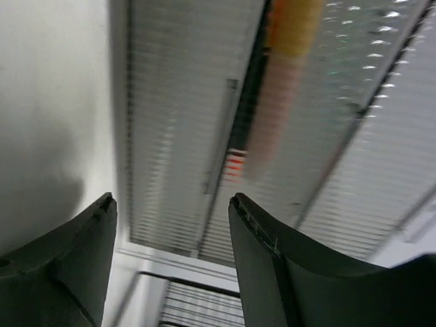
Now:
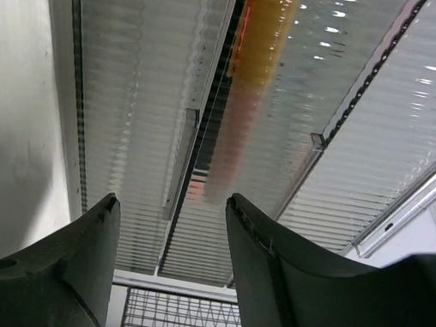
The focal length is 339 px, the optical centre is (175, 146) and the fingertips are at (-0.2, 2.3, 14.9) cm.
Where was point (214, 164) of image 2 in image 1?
[253, 137]
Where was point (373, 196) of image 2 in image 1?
[415, 174]
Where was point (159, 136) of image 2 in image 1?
[200, 107]
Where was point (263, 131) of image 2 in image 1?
[300, 102]
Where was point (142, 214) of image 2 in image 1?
[183, 190]
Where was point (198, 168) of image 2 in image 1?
[238, 143]
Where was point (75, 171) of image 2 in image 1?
[123, 148]
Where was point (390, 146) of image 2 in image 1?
[430, 120]
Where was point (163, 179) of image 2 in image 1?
[205, 153]
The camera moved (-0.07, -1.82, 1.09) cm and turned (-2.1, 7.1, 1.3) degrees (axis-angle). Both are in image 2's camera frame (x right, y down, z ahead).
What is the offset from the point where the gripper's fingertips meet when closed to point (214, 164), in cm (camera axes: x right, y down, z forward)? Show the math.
Match in image 1: (253, 137)
Lens distortion: small
Corrected for the turn = (253, 137) rotated by (2.1, -7.1, -1.3) degrees = (210, 124)
Shift in y = 124 − 164 = -40 px
Pixels from centre = 124 − 146 = -22 px
Depth = (focal length × move down − pixels from centre × move ahead) ÷ shift = (339 × (-1.82) − (-22) × 1.09) ÷ (-40) = (-616.98 − (-23.98)) ÷ (-40) = -593 ÷ (-40) = 14.8 cm
Right of the camera = (x − centre x) × depth ÷ focal length = (214 − 175) × 14.8 ÷ 339 = 1.7 cm
Down from the camera = (y − centre y) × depth ÷ focal length = (164 − 146) × 14.8 ÷ 339 = 0.8 cm
From the fingertips = (right, down, depth) − fingertips = (1.7, 0.8, 14.8) − (-0.2, 2.3, 14.9) = (1.9, -1.5, -0.1) cm
Between the fingers? maybe
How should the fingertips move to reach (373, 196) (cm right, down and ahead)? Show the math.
Match in image 1: (415, 174)
Lens distortion: small
Corrected for the turn = (415, 174) rotated by (2.1, -7.1, -1.3) degrees = (357, 155)
Shift in y = 155 − 196 = -41 px
Pixels from centre = 155 − 146 = 9 px
Depth = (focal length × move down − pixels from centre × move ahead) ÷ shift = (339 × (-1.82) − 9 × 1.09) ÷ (-41) = (-616.98 − 9.81) ÷ (-41) = -626.79 ÷ (-41) = 15.3 cm
Right of the camera = (x − centre x) × depth ÷ focal length = (373 − 175) × 15.3 ÷ 339 = 8.9 cm
Down from the camera = (y − centre y) × depth ÷ focal length = (196 − 146) × 15.3 ÷ 339 = 2.3 cm
From the fingertips = (right, down, depth) − fingertips = (8.9, 2.3, 15.3) − (-0.2, 2.3, 14.9) = (9.1, 0.0, 0.4) cm
Between the fingers? no
